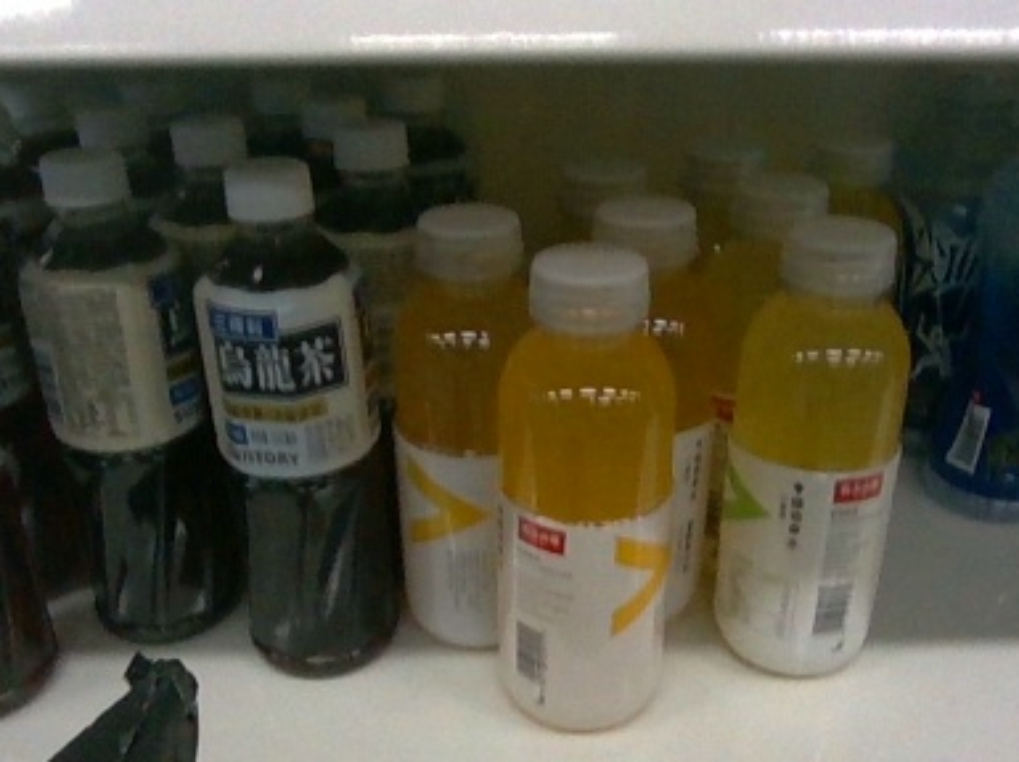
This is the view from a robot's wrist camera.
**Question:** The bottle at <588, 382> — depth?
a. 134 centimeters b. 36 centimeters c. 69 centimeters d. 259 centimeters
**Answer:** b.

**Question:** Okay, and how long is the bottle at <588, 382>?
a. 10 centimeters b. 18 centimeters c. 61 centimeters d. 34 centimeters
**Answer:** b.

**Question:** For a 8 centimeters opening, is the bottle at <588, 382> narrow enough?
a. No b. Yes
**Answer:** b.

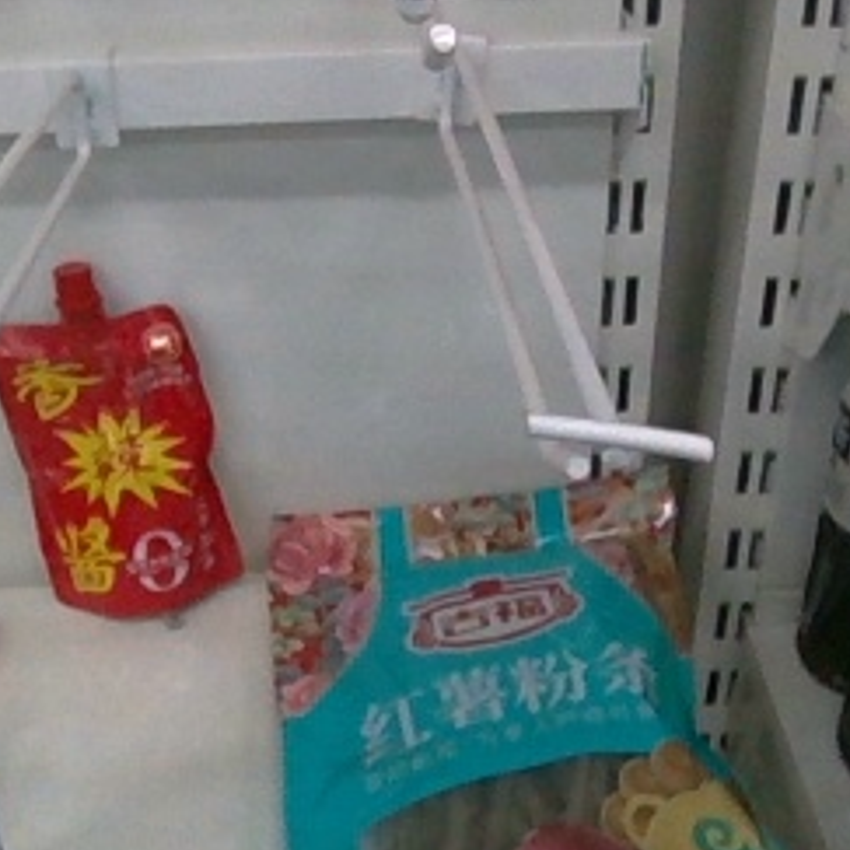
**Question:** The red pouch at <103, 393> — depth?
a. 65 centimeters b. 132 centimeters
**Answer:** a.

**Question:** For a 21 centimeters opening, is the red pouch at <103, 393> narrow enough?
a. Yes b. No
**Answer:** a.

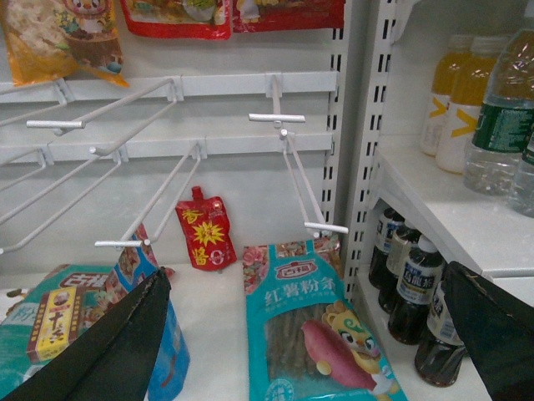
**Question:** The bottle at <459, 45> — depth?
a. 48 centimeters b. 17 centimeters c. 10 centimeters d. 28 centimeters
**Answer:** a.

